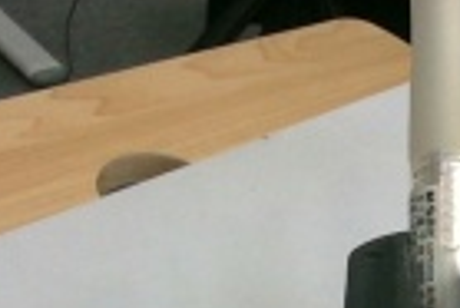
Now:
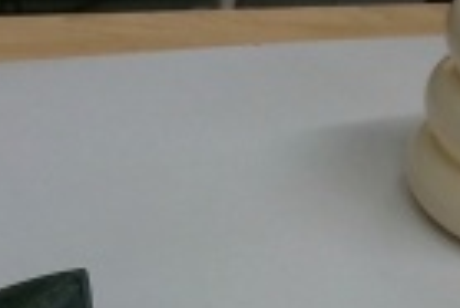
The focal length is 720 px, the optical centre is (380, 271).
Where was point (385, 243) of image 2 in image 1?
out of view
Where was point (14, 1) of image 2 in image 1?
out of view
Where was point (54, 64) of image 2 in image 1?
out of view
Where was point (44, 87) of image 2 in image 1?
out of view
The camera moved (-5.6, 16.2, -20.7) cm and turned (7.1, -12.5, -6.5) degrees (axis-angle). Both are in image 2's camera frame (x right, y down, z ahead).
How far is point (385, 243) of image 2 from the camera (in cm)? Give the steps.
Match in image 1: out of view, so can't triangulate
Estimated depth ≈ 30.6 cm
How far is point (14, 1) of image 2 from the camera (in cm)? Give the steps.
Match in image 1: out of view, so can't triangulate
Estimated depth ≈ 181.6 cm
